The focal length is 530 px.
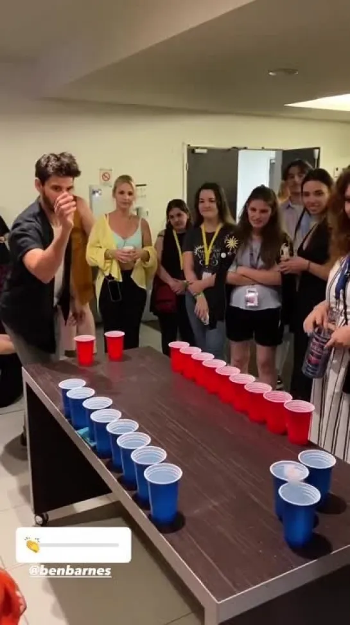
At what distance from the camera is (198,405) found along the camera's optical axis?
1669 millimetres

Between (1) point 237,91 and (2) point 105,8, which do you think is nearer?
(2) point 105,8

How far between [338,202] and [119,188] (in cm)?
183

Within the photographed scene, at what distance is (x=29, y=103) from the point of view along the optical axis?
14.8 feet

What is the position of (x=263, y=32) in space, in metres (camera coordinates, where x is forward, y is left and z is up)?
(2.48, -0.42, 1.32)

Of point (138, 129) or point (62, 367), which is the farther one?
point (138, 129)

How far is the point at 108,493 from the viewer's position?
238 centimetres

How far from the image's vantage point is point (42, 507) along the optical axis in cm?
222

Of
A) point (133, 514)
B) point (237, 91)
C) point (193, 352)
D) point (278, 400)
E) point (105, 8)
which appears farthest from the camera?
point (237, 91)

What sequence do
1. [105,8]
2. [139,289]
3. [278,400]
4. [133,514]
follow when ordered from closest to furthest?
1. [133,514]
2. [278,400]
3. [105,8]
4. [139,289]

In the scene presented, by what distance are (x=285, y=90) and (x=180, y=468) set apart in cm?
362

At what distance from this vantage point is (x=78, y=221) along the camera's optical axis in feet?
9.30

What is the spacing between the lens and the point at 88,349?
6.74ft

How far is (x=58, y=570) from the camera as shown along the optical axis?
195 centimetres

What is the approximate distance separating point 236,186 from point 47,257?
433cm

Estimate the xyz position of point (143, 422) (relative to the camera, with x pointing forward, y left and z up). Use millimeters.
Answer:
(1542, 92, -323)

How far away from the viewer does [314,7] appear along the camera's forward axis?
2.09m

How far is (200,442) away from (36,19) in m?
2.93

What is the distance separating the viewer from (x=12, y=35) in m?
3.55

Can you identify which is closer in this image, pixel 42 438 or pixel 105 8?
pixel 42 438

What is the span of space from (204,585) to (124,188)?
2843 mm

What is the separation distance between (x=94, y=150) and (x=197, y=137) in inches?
46.0

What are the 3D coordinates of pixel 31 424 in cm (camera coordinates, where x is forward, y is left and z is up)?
(212, 58, -45)
